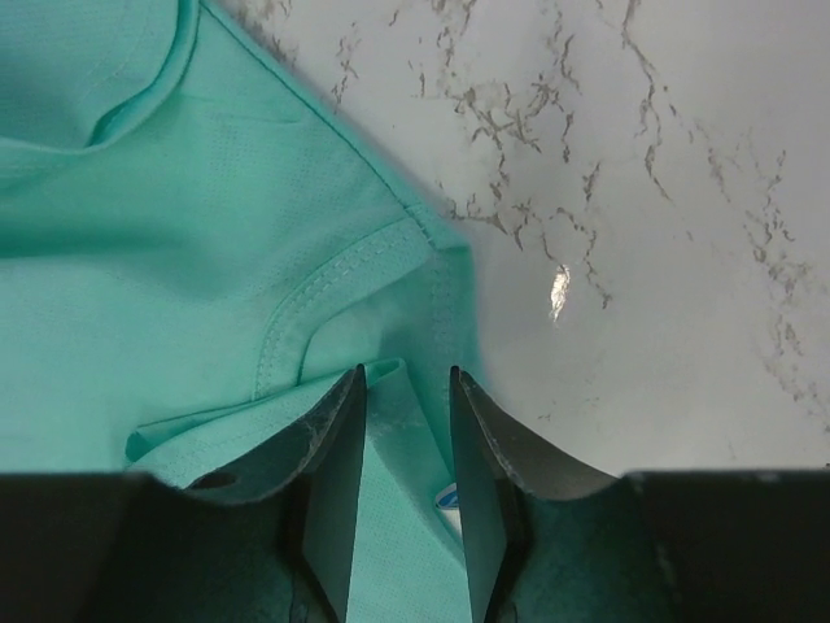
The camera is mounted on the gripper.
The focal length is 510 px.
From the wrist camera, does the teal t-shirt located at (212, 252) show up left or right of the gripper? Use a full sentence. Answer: Aligning the TCP with the teal t-shirt located at (212, 252) requires a shift to the left.
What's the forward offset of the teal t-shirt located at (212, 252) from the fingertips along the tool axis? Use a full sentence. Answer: The axial distance from the jaws to the teal t-shirt located at (212, 252) is 3.5cm.
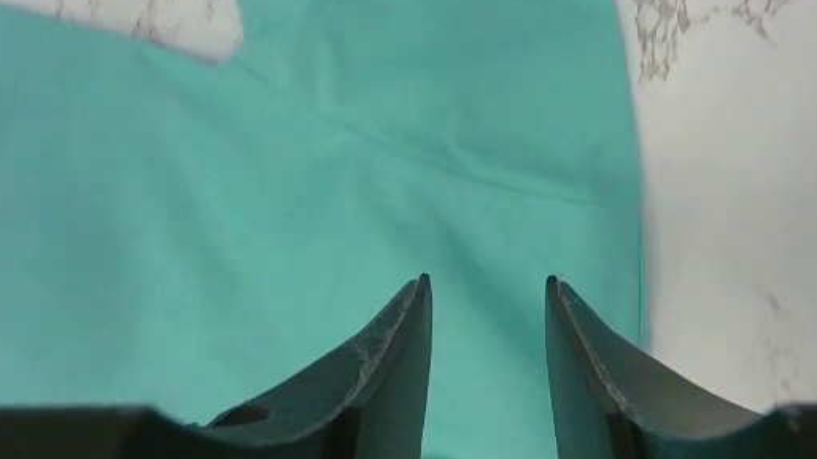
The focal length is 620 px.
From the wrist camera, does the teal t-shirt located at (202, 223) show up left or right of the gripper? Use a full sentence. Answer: Aligning the TCP with the teal t-shirt located at (202, 223) requires a shift to the left.
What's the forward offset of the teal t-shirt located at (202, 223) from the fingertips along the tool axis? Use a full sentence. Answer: The axial distance from the jaws to the teal t-shirt located at (202, 223) is 9.3cm.
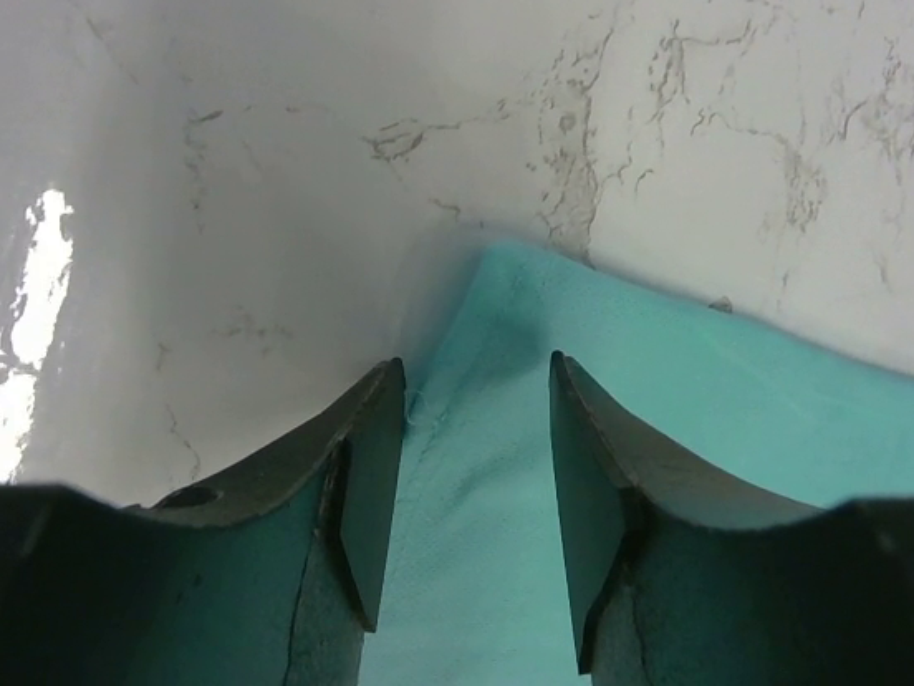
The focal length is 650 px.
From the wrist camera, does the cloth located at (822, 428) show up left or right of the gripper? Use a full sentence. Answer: Aligning the TCP with the cloth located at (822, 428) requires a shift to the right.
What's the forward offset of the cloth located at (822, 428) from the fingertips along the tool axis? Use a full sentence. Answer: The axial distance from the jaws to the cloth located at (822, 428) is 2.8cm.
